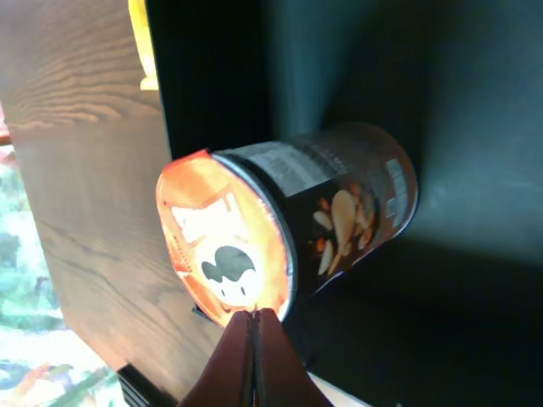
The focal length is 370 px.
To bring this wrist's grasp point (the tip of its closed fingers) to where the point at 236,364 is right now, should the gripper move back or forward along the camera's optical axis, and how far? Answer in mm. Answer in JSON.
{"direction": "back", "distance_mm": 30}

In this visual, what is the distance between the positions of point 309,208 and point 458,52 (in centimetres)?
9.7

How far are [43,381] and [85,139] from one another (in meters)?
0.99

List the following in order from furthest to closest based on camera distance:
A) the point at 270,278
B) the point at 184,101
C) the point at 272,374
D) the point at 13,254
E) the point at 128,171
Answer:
the point at 13,254
the point at 128,171
the point at 184,101
the point at 270,278
the point at 272,374

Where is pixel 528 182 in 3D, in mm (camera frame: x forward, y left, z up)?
(152, -103, 8)

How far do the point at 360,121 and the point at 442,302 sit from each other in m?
0.10

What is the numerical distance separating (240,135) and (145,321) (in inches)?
14.33

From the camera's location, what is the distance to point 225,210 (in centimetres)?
12.3

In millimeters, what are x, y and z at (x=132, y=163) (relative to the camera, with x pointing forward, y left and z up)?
(380, 147, 43)

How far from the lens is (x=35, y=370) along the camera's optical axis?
1.04 meters

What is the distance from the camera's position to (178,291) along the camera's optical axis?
0.39 metres

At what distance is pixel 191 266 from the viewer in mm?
149

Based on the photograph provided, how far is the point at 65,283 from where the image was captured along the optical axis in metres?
0.72

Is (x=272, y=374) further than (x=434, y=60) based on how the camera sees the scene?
No

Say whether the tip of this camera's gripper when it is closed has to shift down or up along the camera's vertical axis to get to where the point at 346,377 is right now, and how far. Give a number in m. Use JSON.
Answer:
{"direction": "down", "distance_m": 0.036}

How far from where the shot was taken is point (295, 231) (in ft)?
0.38

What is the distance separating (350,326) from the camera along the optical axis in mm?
185

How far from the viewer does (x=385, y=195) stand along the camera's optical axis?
0.520 feet

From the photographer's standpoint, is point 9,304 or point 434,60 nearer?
point 434,60

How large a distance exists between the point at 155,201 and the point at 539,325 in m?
0.32

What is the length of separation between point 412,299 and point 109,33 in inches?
13.63

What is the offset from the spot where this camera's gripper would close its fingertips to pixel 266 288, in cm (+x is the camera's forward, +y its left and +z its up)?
(2.9, -0.4, 0.6)

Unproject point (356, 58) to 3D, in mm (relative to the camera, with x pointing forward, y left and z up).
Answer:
(185, -42, 73)

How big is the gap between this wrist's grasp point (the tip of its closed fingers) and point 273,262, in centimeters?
2.9

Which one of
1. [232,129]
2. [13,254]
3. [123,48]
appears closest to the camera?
[232,129]

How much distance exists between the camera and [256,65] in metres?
0.22

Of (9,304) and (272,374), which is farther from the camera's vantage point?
(9,304)
